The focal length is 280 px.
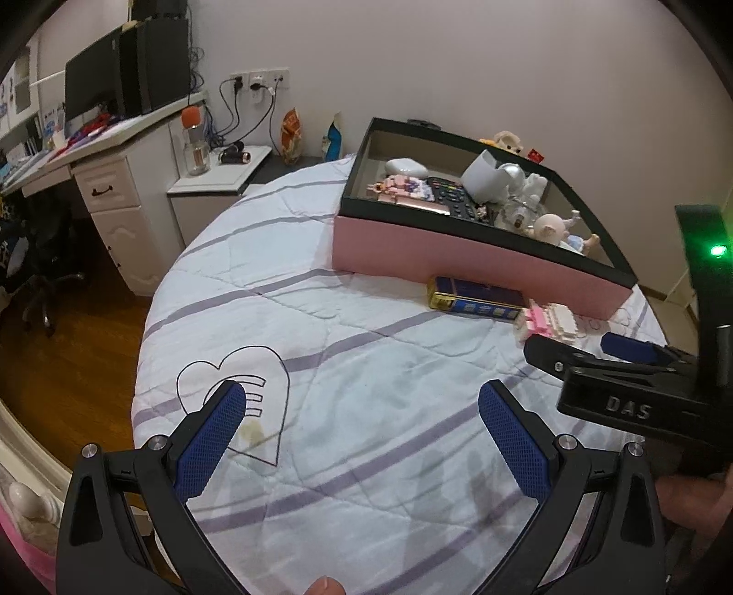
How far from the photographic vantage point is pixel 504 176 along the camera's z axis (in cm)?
25.6

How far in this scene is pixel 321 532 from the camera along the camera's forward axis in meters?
0.094

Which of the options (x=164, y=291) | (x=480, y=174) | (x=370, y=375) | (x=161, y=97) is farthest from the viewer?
(x=161, y=97)

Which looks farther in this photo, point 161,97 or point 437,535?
point 161,97

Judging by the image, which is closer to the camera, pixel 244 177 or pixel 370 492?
pixel 370 492

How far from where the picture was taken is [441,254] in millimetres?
182

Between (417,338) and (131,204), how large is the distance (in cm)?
94.7

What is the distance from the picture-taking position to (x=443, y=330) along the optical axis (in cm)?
17.7

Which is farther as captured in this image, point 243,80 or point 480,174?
point 243,80

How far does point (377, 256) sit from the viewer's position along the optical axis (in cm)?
19.0

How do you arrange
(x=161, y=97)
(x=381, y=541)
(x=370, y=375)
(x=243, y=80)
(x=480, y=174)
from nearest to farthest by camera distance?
(x=381, y=541), (x=370, y=375), (x=480, y=174), (x=161, y=97), (x=243, y=80)

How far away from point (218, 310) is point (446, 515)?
175mm

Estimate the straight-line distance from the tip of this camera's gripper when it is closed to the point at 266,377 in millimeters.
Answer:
50

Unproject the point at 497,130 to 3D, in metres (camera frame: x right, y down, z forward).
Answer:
(0.575, -0.709, 0.917)

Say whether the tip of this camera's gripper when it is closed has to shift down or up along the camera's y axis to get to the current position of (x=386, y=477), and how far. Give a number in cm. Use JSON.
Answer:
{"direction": "down", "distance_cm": 4.9}

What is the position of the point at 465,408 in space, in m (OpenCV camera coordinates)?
(0.060, 0.060, 0.143)

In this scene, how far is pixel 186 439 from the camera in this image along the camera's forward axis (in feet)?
0.218

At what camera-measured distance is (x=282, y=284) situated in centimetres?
18.4

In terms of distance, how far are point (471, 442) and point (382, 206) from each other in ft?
0.476

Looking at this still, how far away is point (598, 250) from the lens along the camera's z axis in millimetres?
226

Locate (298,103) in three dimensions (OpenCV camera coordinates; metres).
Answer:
(-0.239, -0.772, 0.892)

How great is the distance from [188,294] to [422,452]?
0.575 feet

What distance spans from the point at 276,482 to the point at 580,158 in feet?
5.137

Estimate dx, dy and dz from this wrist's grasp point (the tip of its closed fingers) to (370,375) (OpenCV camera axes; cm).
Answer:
(0.7, 0.6, 2.0)

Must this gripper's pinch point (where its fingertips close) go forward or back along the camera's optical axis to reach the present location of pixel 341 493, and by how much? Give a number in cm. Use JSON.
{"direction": "back", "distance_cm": 2.3}

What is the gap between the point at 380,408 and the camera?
13.8cm

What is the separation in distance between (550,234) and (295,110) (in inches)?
41.81
